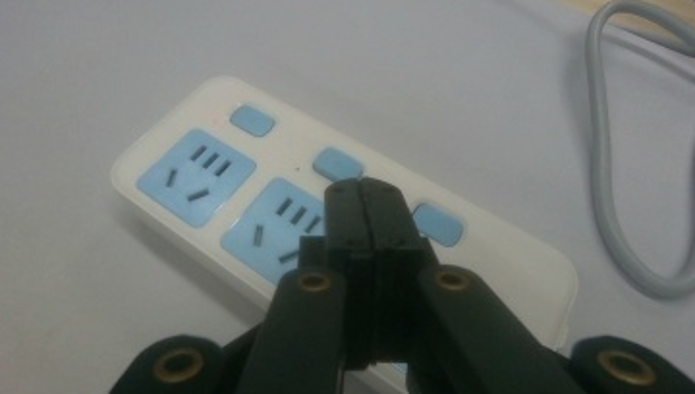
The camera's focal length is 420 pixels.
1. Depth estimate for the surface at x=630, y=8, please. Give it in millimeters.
235 mm
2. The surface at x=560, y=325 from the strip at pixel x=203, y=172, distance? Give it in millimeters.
133 mm
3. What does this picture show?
It shows a dark robot gripper in front of a white and blue power strip on a pale surface.
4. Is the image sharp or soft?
The image is a bit soft and hazy, with dim lighting.
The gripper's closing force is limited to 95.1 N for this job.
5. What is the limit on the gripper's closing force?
The closing force is limited to 95.1 N.
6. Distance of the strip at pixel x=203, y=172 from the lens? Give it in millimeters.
157 mm
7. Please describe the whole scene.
A white power strip with light blue sockets and blue buttons lies at an angle on a plain pale surface. A black gripper with brass-coloured joints reaches in from the bottom and hides part of it. A grey cable curves along the right side.
